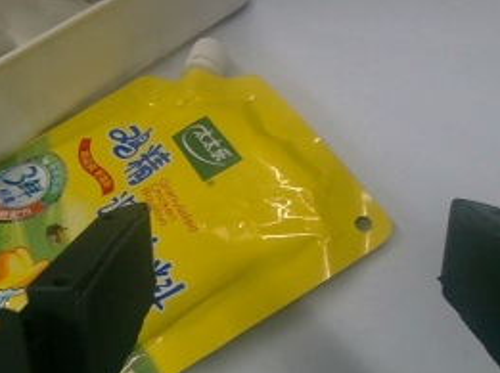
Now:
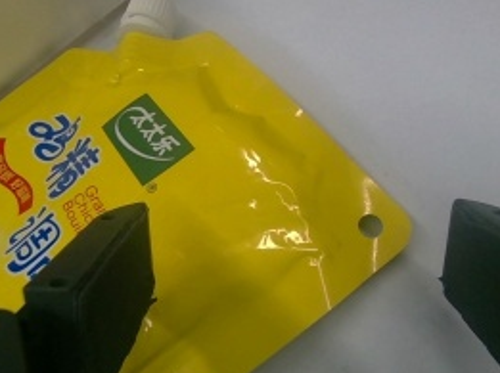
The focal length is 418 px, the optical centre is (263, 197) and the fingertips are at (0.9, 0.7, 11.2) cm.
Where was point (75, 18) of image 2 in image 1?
[147, 53]
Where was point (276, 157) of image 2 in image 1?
[300, 170]
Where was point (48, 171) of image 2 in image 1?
[125, 166]
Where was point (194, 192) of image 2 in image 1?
[240, 190]
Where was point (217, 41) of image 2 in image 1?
[260, 82]
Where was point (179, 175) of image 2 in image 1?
[230, 176]
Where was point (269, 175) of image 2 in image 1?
[294, 182]
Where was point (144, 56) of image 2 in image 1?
[204, 88]
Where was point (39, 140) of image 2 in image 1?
[116, 143]
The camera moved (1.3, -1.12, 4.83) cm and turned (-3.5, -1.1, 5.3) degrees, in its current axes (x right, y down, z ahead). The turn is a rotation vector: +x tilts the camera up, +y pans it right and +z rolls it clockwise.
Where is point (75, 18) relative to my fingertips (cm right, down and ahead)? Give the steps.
Match in image 1: (147, 53)
Lens distortion: small
Without the rotation = (147, 53) rotated by (3.5, 1.1, -5.3) degrees = (139, 36)
Parallax in x = 139 − 75 = 64 px
Pixels from centre = 139 − 263 = -124 px
Depth = (focal length × move right − pixels from centre × move ahead) / parallax = (418 × 1.3 − (-124) × 4.83) / 64 = (543.4 − (-598.92)) / 64 = 1142.32 / 64 = 17.8 cm
Right of the camera = (x − centre x) × depth / focal length = (75 − 263) × 17.8 / 418 = -8.0 cm
Down from the camera = (y − centre y) × depth / focal length = (18 − 197) × 17.8 / 418 = -7.6 cm
From the fingertips = (right, down, depth) − fingertips = (-8.0, -7.6, 17.8) − (0.9, 0.7, 11.2) = (-8.9, -8.3, 6.6) cm
Between the fingers? no
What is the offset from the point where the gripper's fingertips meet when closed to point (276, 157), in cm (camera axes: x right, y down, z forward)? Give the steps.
Match in image 1: (300, 170)
Lens distortion: small
Without the rotation = (300, 170) rotated by (3.5, 1.1, -5.3) degrees = (304, 140)
Parallax in x = 304 − 276 = 28 px
Pixels from centre = 304 − 263 = 41 px
Depth = (focal length × move right − pixels from centre × move ahead) / parallax = (418 × 1.3 − 41 × 4.83) / 28 = (543.4 − 198.03) / 28 = 345.37 / 28 = 12.3 cm
Right of the camera = (x − centre x) × depth / focal length = (276 − 263) × 12.3 / 418 = 0.4 cm
Down from the camera = (y − centre y) × depth / focal length = (157 − 197) × 12.3 / 418 = -1.2 cm
From the fingertips = (right, down, depth) − fingertips = (0.4, -1.2, 12.3) − (0.9, 0.7, 11.2) = (-0.5, -1.9, 1.1) cm
Between the fingers? no
